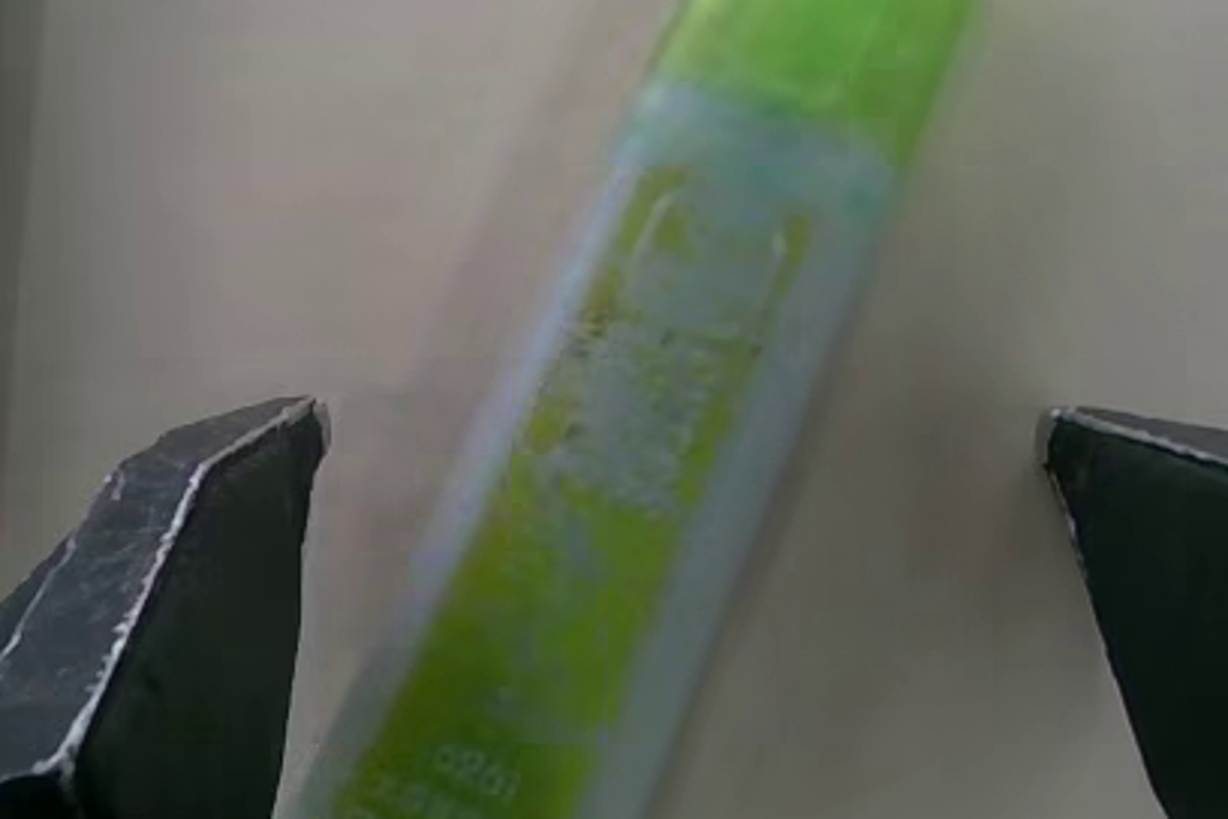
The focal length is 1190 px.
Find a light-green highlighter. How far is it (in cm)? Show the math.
Location: (666, 371)
Edges: (535, 341), (788, 460)
Apparent size = √((788 − 535)² + (460 − 341)²) = 280 px
Physical size ≈ 2.4 cm
Depth = focal length × physical size ÷ apparent size = 1190 × 2.4 ÷ 280 = 10.2 cm
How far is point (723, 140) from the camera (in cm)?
10.6
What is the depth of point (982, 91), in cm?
11.4
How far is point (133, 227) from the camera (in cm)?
12.0
